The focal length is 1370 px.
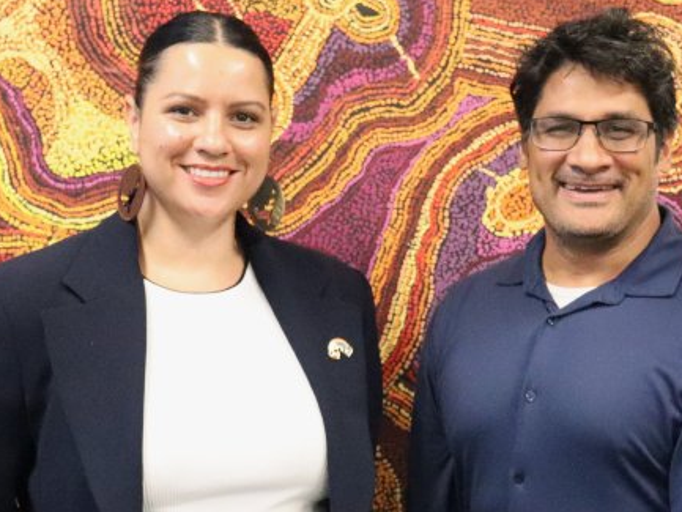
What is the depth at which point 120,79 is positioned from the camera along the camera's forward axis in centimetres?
236

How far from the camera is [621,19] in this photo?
194 cm

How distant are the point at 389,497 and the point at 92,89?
2.83ft

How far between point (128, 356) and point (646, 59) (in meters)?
0.82

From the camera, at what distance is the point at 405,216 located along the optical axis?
2314mm

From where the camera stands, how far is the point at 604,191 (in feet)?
6.19

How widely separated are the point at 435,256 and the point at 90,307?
0.67 metres

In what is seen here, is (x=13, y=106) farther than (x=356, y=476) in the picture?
Yes

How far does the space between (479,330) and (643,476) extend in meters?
0.33

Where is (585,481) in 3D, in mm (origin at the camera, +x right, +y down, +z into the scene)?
(323, 298, 1803)

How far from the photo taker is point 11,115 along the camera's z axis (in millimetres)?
2374

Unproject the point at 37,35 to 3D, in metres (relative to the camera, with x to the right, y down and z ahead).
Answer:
(-0.52, -0.38, 2.37)

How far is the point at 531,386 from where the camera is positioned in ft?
6.10

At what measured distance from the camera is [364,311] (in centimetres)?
208

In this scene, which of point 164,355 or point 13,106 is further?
point 13,106

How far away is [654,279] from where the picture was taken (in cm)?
188

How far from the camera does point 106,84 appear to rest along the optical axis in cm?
237

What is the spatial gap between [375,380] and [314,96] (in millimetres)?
528

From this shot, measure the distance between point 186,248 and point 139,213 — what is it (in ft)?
0.29

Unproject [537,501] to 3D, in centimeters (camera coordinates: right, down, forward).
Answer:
(26, 33, 182)

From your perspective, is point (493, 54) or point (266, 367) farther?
point (493, 54)
